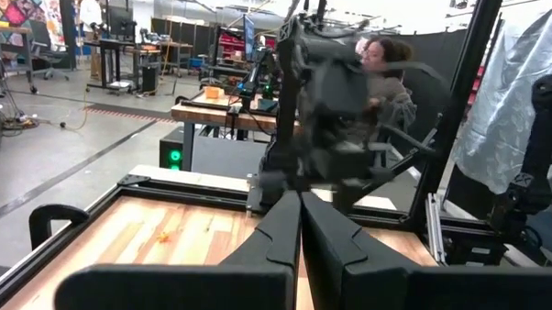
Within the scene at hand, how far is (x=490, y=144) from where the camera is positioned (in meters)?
2.46

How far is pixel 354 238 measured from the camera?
6.9 centimetres

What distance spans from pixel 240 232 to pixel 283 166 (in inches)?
6.80

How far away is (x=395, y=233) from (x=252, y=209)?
35.5 centimetres

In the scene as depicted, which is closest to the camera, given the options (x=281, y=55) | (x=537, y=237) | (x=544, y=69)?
(x=281, y=55)

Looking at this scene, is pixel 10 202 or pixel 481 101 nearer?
pixel 10 202

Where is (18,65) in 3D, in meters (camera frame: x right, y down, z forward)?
(-4.329, -1.504, 4.943)

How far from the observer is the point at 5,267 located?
154.1 centimetres

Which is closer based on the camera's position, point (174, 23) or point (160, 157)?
point (160, 157)

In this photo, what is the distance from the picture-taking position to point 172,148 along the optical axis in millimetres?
2226

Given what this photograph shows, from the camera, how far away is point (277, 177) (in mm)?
683

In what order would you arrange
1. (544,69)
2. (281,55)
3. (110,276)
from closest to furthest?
(110,276)
(281,55)
(544,69)

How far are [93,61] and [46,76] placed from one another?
3.647ft

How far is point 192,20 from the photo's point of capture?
5208 millimetres

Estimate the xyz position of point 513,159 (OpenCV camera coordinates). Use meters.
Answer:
(1.793, 0.032, 2.220)

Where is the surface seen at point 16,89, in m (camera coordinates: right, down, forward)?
(-4.285, -1.083, 4.855)

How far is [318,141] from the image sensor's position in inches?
14.58

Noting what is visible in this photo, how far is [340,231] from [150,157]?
340.2cm

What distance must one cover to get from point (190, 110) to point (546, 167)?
1.57 metres

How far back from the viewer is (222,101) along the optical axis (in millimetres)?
2048

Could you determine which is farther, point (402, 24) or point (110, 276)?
point (402, 24)

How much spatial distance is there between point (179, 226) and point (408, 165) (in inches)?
20.84

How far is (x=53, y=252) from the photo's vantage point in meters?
0.49
